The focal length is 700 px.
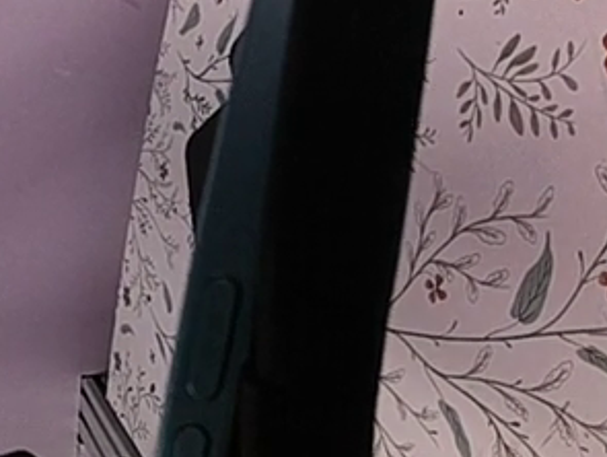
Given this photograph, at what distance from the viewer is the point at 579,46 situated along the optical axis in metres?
0.235

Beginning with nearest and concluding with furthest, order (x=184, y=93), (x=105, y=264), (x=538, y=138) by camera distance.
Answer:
1. (x=538, y=138)
2. (x=184, y=93)
3. (x=105, y=264)

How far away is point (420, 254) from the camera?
300 mm

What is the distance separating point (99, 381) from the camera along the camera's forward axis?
26.47 inches

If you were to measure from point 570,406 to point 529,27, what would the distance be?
0.466 feet

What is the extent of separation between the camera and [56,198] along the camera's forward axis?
61.0cm

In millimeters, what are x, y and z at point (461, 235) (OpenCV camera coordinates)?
(64, 3, 280)

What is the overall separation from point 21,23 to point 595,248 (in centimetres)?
49.0

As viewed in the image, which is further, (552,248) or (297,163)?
(552,248)

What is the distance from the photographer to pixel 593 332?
22.7 centimetres

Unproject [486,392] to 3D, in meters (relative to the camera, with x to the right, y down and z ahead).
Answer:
(0.072, 0.064, 0.265)

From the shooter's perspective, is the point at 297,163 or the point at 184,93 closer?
the point at 297,163

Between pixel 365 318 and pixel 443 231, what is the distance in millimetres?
237

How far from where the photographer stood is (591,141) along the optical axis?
23.0 cm

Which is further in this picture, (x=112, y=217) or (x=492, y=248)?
(x=112, y=217)

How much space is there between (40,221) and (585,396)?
1.686 feet

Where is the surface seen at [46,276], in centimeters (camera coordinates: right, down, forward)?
(-24.2, 4.4, 63.1)

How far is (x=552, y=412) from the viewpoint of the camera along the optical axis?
23.9cm

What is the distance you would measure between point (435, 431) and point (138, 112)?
1.446 ft

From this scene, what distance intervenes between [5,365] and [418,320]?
490 millimetres

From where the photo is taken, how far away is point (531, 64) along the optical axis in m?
0.252

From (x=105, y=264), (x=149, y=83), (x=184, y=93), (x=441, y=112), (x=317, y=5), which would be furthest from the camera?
(x=105, y=264)

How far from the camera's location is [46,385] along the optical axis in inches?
26.39
